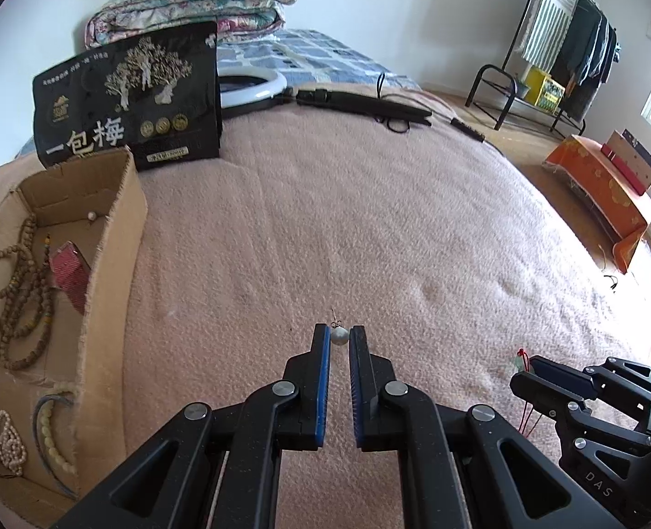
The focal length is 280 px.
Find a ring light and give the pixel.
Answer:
[249, 84]

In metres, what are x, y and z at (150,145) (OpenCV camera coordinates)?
(-0.184, -0.123, 0.234)

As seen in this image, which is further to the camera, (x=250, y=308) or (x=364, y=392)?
(x=250, y=308)

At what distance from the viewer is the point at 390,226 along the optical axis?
0.243 meters

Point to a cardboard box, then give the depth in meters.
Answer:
(121,257), 0.153 meters

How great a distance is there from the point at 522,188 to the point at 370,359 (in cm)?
40.3

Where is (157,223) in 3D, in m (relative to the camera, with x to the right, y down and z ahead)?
(-0.146, -0.035, 0.212)

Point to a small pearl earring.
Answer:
(338, 336)

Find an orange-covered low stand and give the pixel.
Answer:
(607, 187)

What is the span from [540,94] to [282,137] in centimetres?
212.5

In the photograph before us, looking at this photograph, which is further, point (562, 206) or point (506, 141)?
point (506, 141)

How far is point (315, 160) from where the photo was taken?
292 mm

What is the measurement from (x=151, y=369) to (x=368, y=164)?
0.938ft

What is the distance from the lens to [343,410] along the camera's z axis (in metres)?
0.149

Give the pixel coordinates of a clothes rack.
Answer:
(561, 49)

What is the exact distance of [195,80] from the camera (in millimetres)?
212

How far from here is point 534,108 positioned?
4.570ft

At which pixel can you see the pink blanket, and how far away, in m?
[382,228], 0.240 m

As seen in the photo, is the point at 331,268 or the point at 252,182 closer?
the point at 331,268

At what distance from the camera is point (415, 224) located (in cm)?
25.0

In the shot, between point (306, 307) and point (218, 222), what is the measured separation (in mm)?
104

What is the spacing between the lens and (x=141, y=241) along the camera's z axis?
0.199 metres

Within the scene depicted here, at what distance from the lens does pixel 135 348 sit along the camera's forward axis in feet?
0.490
